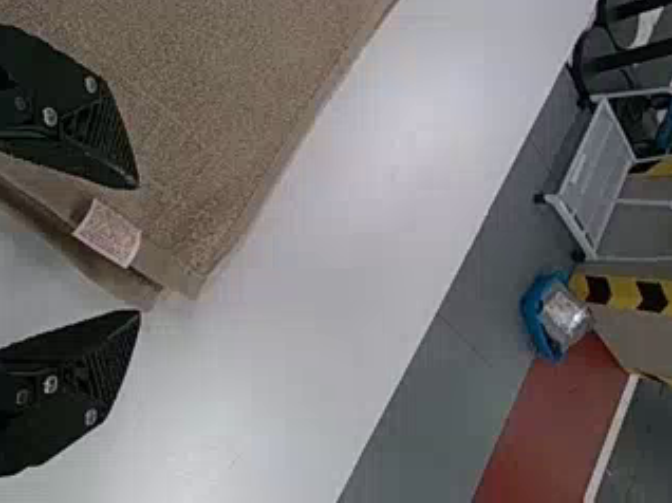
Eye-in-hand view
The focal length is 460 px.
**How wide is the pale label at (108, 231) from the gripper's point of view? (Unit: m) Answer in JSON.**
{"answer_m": 0.026}

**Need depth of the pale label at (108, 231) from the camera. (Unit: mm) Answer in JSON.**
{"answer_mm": 200}

